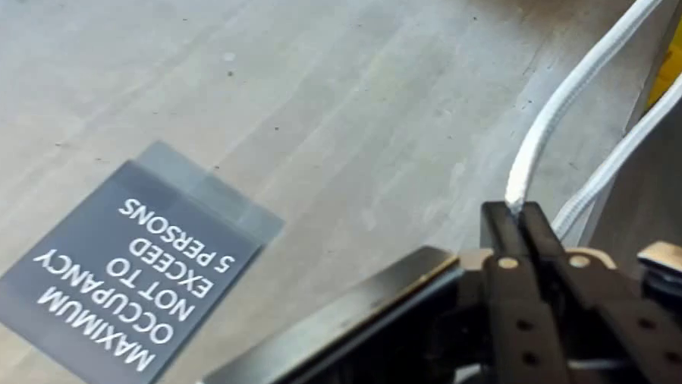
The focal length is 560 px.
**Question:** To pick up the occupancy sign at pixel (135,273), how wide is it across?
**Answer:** 21.1 centimetres

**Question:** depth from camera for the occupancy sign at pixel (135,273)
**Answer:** 50.7 centimetres

